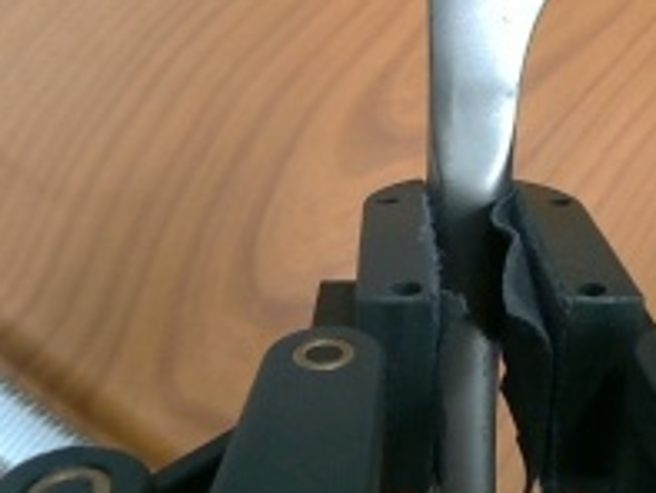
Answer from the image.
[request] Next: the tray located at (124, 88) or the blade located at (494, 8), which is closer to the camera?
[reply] blade
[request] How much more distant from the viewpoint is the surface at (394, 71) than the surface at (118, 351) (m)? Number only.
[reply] 0.027
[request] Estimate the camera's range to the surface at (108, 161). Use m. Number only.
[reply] 0.175
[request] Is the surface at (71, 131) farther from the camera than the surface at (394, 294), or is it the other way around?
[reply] surface at (71, 131)
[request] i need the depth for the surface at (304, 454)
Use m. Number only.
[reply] 0.062
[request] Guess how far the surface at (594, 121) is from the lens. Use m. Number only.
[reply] 0.213
